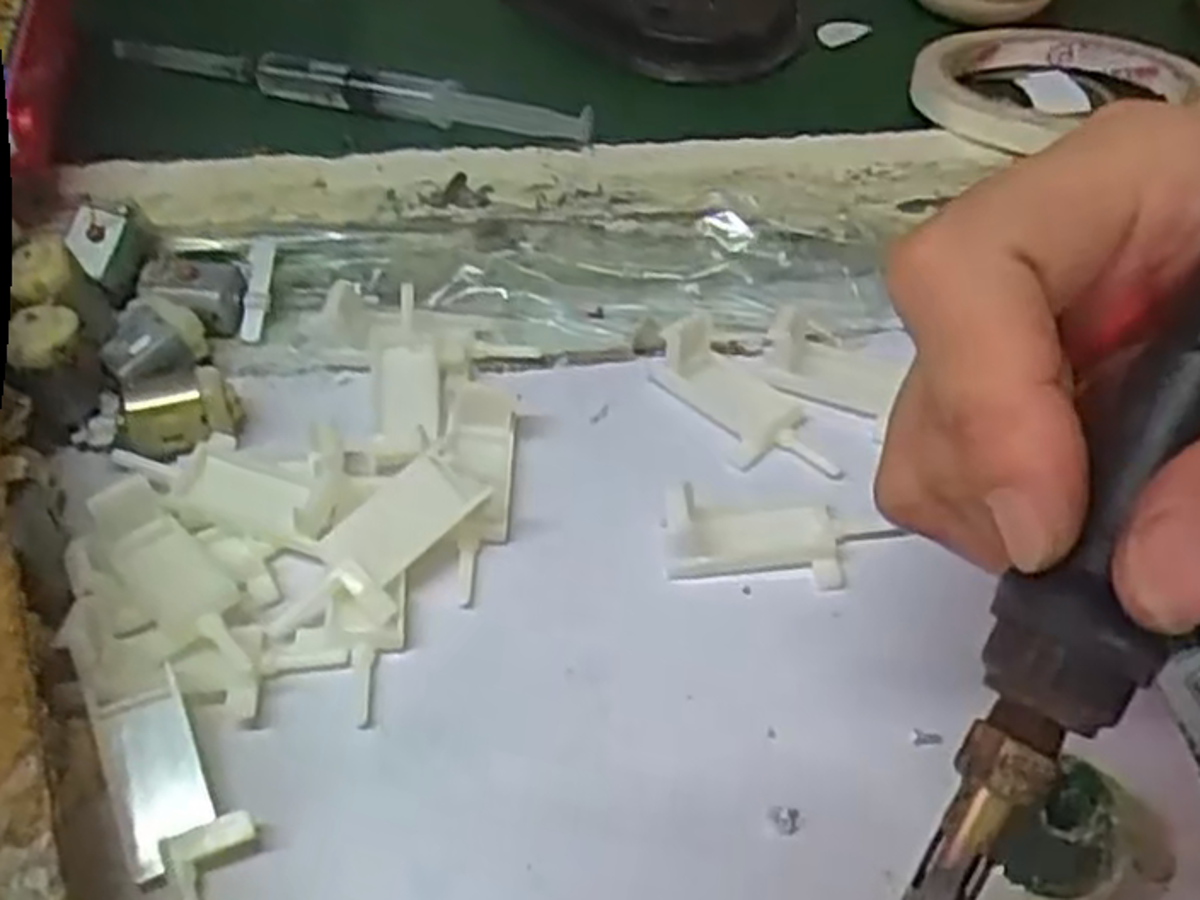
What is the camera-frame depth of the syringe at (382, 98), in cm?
40.1
